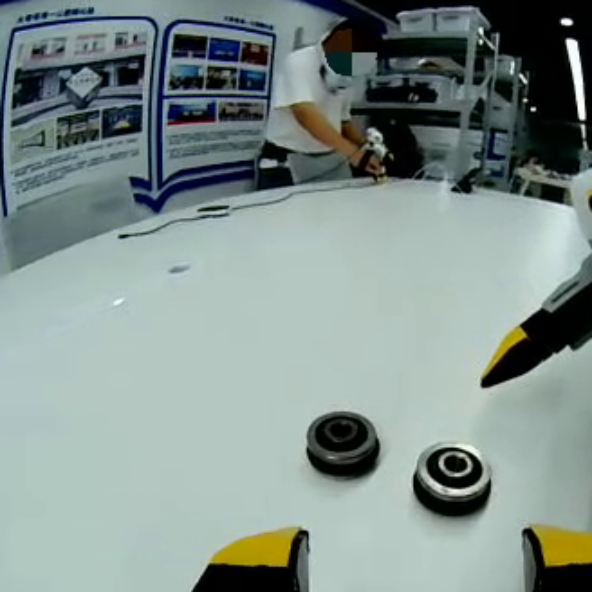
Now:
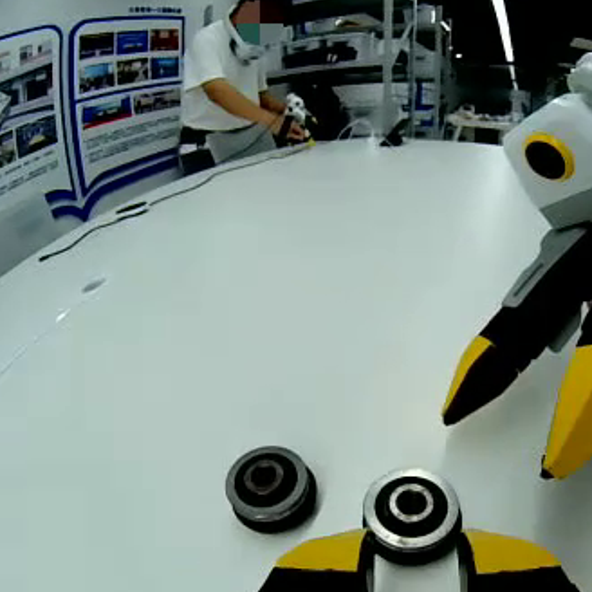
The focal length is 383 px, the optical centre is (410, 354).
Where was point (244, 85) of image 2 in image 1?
[329, 112]
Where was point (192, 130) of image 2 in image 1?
[275, 147]
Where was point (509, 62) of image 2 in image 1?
[581, 120]
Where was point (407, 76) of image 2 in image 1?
[482, 125]
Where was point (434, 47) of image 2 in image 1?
[510, 99]
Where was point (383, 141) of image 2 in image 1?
[454, 187]
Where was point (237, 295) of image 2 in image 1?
[319, 299]
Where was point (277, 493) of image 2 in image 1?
[350, 443]
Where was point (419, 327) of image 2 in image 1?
[475, 348]
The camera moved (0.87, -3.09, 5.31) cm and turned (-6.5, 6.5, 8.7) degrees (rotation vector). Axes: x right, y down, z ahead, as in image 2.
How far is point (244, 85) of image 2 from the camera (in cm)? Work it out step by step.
Match in image 1: (329, 112)
Lens distortion: too large to triangulate
Depth by eye: about 118.5 cm
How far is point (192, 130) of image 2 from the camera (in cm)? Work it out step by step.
Match in image 1: (275, 147)
Lens distortion: too large to triangulate
Depth by eye: about 122.8 cm
